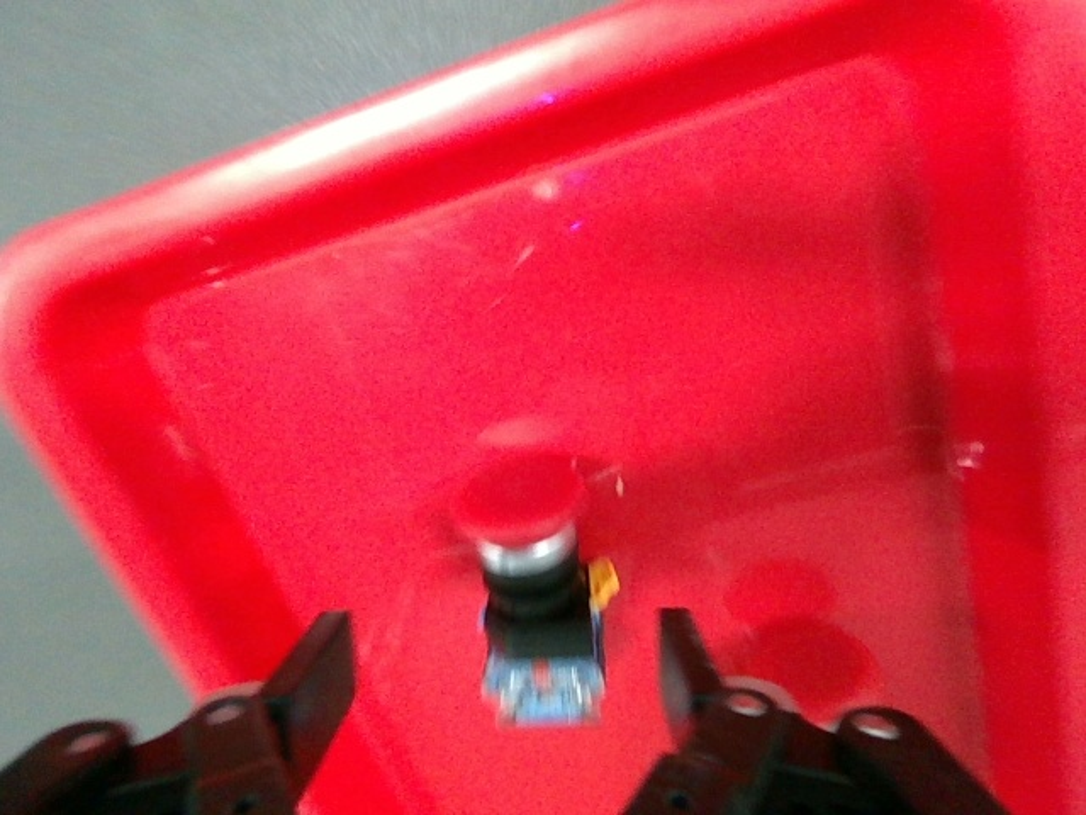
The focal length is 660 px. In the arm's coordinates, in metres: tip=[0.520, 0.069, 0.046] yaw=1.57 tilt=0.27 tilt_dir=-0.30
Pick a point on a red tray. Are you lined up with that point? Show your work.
Red tray: pixel (255, 204)
Spot straight below the gripper: (518, 602)
Offset right in the picture ≈ -0.060 m
Offset up in the picture ≈ 0.110 m
Picture right, in the arm's axes = (cos(yaw), sin(yaw)) = (cos(1.57), sin(1.57)) = (0.001, 1.000)
Picture up, in the arm's axes = (-sin(yaw), cos(yaw)) = (-1.000, 0.001)
Move = offset right * picture right + offset up * picture up = -0.060 * (0.001, 1.000) + 0.110 * (-1.000, 0.001) = (-0.110, -0.060) m
New position = tip + move = (0.520, 0.069) + (-0.110, -0.060) = (0.410, 0.009) m
Distance to move = sqrt((-0.110)^2 + (-0.060)^2) = 0.125 m
Lined up (within 0.02 m)? 0.125 >= 0.02, so no
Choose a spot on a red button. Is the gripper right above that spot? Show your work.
Red button: pixel (535, 579)
Spot straight below the gripper: (518, 602)
Offset right in the picture ≈ 0.004 m
Offset up in the picture ≈ 0.008 m
Picture right, in the arm's axes = (cos(yaw), sin(yaw)) = (cos(1.57), sin(1.57)) = (0.001, 1.000)
Picture up, in the arm's axes = (-sin(yaw), cos(yaw)) = (-1.000, 0.001)
Move = offset right * picture right + offset up * picture up = 0.004 * (0.001, 1.000) + 0.008 * (-1.000, 0.001) = (-0.008, 0.004) m
New position = tip + move = (0.520, 0.069) + (-0.008, 0.004) = (0.512, 0.073) m
Distance to move = sqrt((-0.008)^2 + 0.004^2) = 0.009 m
Lined up (within 0.02 m)? 0.009 < 0.02, so yes
